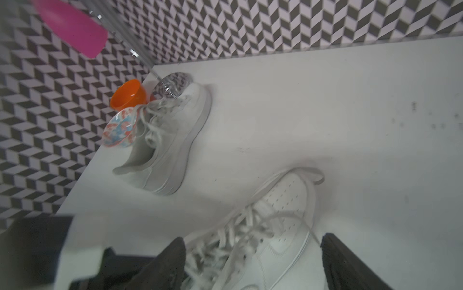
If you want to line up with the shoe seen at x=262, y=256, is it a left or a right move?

right

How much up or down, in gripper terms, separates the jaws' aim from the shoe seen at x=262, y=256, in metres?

0.118 m down

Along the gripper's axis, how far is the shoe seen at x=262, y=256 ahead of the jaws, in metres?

0.069 m

